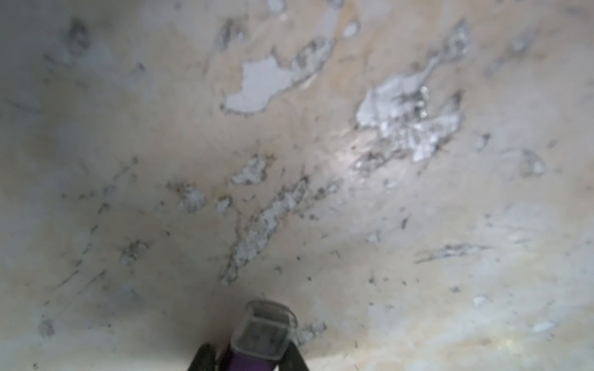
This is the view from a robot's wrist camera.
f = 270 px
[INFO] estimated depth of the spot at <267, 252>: 7 cm
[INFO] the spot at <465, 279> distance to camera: 8 cm
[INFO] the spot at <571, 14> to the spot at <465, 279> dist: 6 cm
